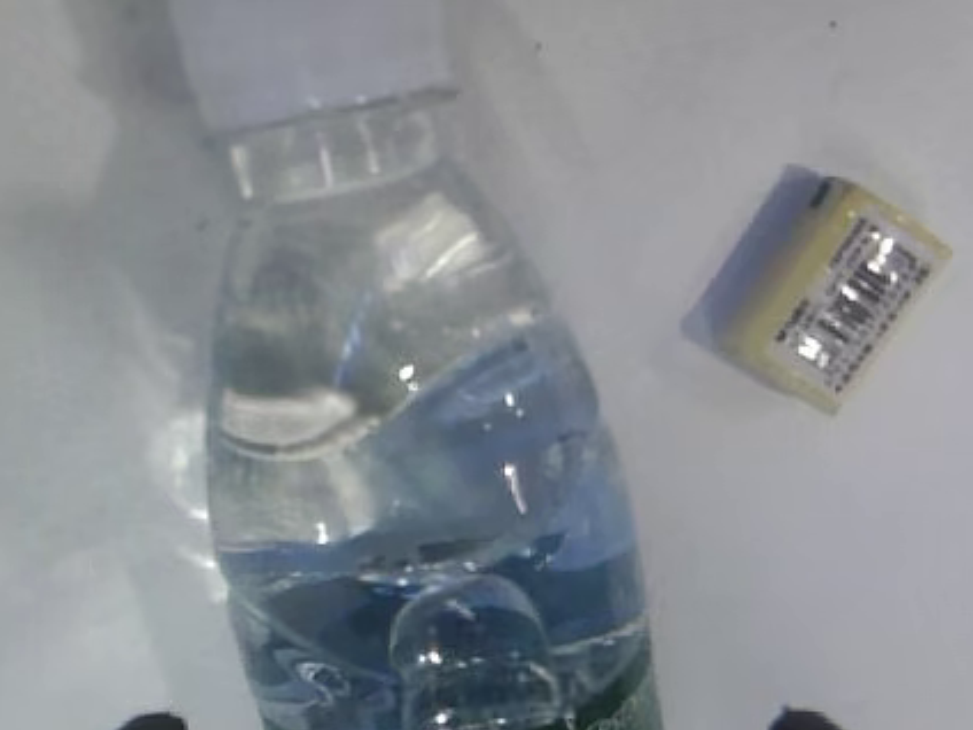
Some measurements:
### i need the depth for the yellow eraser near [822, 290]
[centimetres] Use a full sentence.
Along the camera's viewing axis, the yellow eraser near [822, 290] is 18 centimetres out.

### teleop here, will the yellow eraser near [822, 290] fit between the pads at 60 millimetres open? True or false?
True.

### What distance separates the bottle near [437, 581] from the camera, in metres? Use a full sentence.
Relative to the camera, the bottle near [437, 581] sits at a depth of 0.14 metres.

